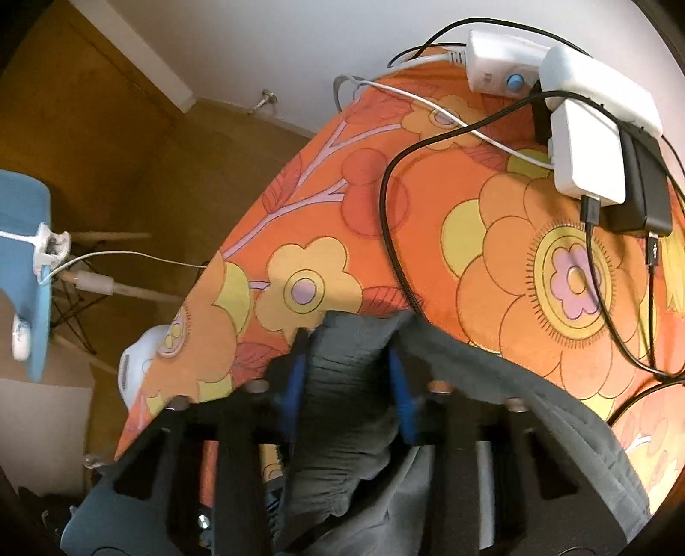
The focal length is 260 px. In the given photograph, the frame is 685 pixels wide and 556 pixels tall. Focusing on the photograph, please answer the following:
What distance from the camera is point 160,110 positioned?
2.506 feet

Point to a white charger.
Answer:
[587, 154]

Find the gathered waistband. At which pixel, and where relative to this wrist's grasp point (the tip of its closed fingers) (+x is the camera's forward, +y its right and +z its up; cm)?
[343,364], offset (-1.5, -0.1, -0.5)

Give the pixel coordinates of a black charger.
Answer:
[647, 188]

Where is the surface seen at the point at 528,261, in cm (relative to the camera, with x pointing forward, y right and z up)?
(11.8, 10.2, 0.7)

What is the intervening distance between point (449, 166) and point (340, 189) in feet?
0.234

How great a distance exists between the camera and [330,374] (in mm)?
112

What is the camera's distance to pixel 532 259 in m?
0.117

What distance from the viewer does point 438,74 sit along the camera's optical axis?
167mm

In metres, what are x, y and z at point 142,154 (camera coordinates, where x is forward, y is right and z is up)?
(0.817, -0.875, 0.519)

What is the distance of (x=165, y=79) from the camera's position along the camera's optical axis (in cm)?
69.2

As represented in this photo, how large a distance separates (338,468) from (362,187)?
0.507ft

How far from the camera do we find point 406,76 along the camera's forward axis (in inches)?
6.97

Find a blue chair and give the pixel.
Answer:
(22, 214)

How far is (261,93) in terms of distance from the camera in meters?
0.518

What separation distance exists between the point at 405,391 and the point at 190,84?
1189 mm

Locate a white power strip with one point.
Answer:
(578, 81)

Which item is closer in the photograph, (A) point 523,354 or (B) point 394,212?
(A) point 523,354

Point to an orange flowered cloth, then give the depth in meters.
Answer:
(471, 223), 0.133 meters

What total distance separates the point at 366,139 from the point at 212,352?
0.602 ft

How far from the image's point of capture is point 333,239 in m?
0.155

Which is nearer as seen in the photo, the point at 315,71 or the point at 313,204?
the point at 313,204

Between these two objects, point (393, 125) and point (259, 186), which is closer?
point (393, 125)
